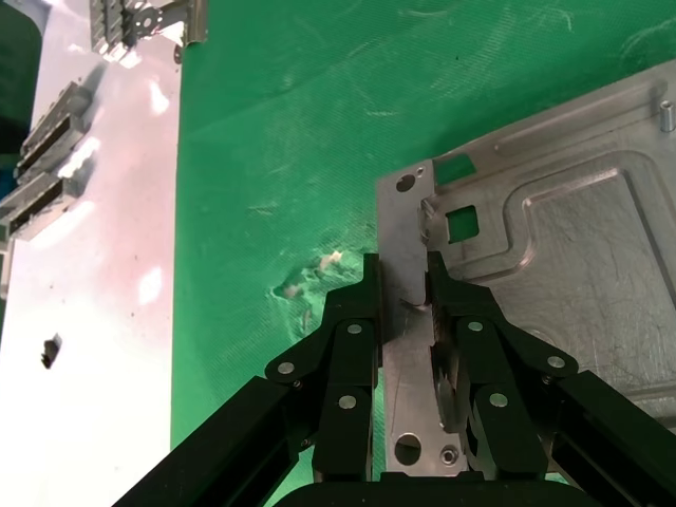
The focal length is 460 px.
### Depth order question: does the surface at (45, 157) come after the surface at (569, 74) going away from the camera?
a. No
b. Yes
b

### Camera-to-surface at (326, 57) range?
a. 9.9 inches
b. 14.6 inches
a

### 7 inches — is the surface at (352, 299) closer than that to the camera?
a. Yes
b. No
a

